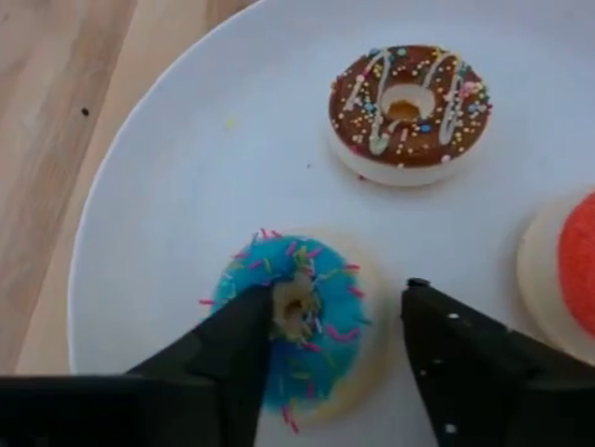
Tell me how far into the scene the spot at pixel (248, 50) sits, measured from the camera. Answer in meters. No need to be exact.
~0.12 m
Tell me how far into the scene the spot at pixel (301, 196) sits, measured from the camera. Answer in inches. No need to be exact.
~4 in
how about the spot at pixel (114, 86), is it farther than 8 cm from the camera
yes
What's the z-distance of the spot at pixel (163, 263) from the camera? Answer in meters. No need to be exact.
~0.11 m
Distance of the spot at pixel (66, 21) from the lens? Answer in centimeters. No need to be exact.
~16 cm
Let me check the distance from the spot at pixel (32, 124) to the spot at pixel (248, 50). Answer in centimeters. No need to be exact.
~9 cm
